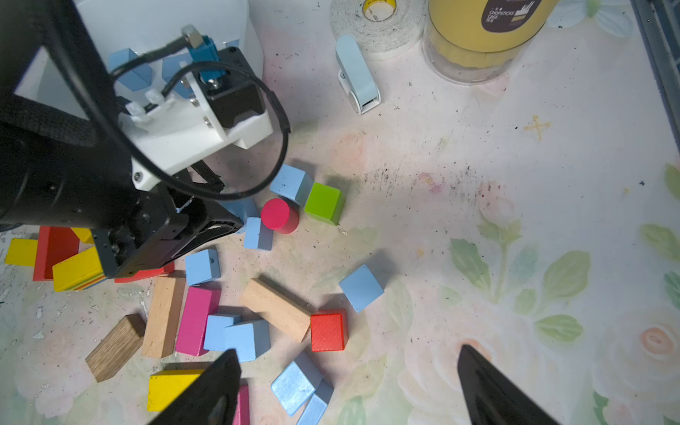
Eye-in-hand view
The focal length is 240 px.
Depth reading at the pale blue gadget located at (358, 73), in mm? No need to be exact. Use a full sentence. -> Relative to the camera, the pale blue gadget located at (358, 73) sits at a depth of 249 mm.
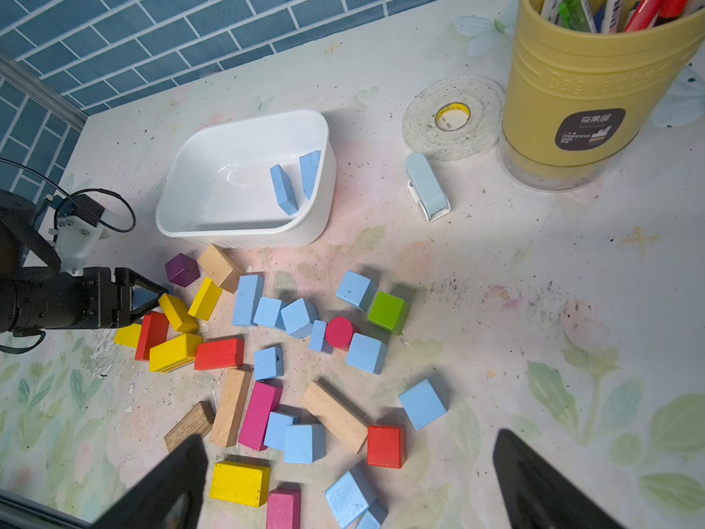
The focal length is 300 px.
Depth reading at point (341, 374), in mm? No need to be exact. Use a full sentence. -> Relative to the camera, point (341, 374) sits at a depth of 315 mm.
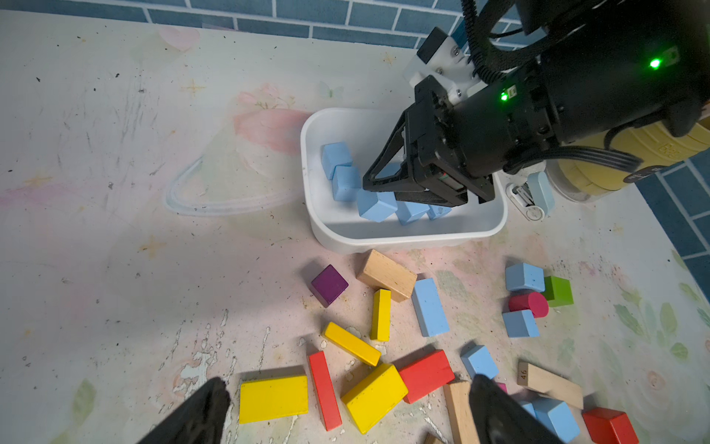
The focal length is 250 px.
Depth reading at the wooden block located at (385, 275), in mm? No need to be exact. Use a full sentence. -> Relative to the camera, the wooden block located at (385, 275) sits at a depth of 277 mm.
